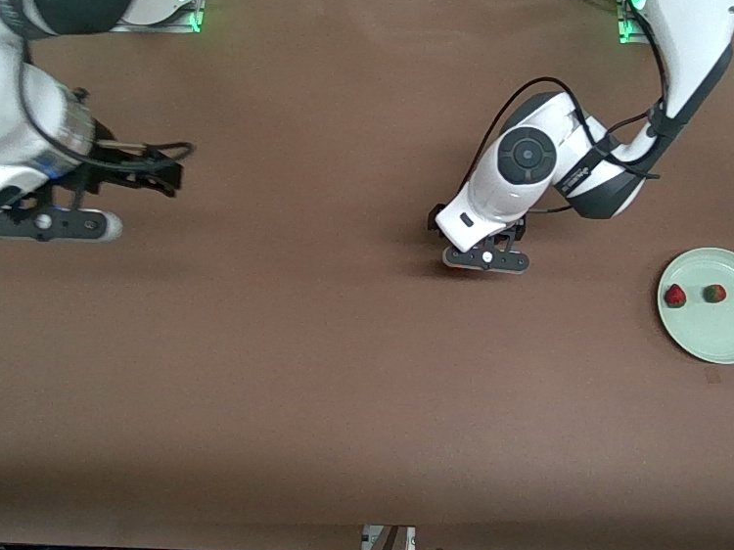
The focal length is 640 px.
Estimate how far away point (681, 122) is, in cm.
72.3
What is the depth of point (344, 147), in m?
1.176
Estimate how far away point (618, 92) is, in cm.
120.6
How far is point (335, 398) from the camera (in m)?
1.030
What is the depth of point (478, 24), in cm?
125.2
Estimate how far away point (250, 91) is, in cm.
121.3
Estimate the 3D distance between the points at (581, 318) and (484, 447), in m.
0.269
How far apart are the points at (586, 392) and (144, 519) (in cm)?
71.6
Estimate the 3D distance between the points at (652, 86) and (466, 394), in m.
0.684
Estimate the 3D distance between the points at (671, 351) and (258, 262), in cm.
71.0
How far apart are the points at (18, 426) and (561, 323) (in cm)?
89.2
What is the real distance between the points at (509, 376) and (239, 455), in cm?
44.8
